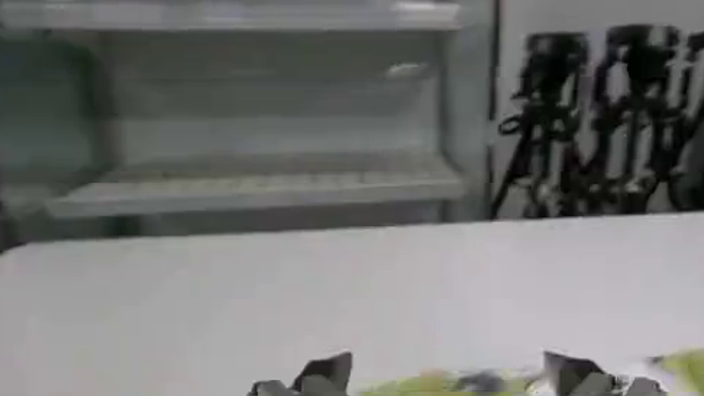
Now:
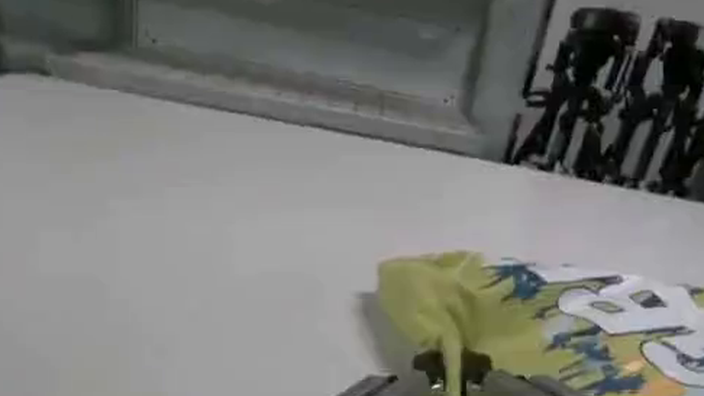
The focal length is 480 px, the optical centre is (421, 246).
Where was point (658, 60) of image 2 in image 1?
[618, 64]
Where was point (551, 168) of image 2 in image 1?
[538, 191]
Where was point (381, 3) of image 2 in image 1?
[344, 73]
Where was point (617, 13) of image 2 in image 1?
[567, 35]
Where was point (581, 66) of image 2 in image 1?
[545, 88]
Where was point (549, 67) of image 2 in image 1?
[516, 95]
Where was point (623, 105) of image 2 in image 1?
[594, 115]
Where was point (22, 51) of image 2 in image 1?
[22, 201]
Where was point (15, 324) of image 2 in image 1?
out of view
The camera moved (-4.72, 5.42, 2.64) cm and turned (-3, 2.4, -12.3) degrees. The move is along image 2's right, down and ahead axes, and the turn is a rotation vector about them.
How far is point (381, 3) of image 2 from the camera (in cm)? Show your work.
Match in image 1: (344, 73)
Lens distortion: small
Without the rotation = (344, 73) rotated by (3, -2.4, 12.3) degrees = (364, 28)
Parallax in y = 28 − 3 = 25 px
Pixels from centre = 28 − 246 = -218 px
Depth = (focal length × move down − pixels from centre × move ahead) ÷ parallax = (480 × 5.42 − (-218) × 2.64) ÷ 25 = (2601.6 − (-575.52)) ÷ 25 = 3177.12 ÷ 25 = 127.1 cm
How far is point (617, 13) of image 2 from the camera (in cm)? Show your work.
Match in image 1: (567, 35)
Lens distortion: small
Without the rotation = (567, 35) rotated by (3, -2.4, 12.3) degrees = (593, 42)
Parallax in y = 42 − 13 = 29 px
Pixels from centre = 42 − 246 = -204 px
Depth = (focal length × move down − pixels from centre × move ahead) ÷ parallax = (480 × 5.42 − (-204) × 2.64) ÷ 29 = (2601.6 − (-538.56)) ÷ 29 = 3140.16 ÷ 29 = 108.3 cm
